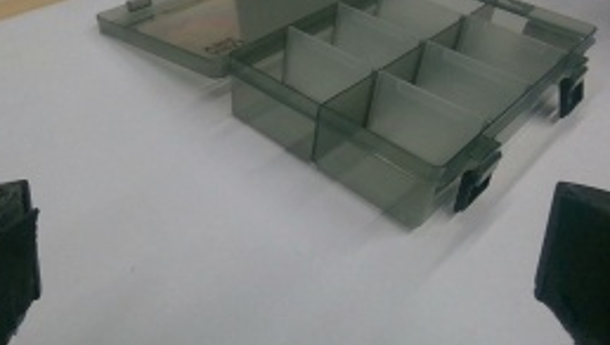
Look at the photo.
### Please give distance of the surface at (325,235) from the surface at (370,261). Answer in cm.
2.4cm

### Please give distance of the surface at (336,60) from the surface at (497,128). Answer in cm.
9.1cm

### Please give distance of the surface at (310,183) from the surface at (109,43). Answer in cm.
18.6cm

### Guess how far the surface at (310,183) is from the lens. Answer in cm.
26.9cm

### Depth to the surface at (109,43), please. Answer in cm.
34.6cm

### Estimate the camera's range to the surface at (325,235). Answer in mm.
245mm

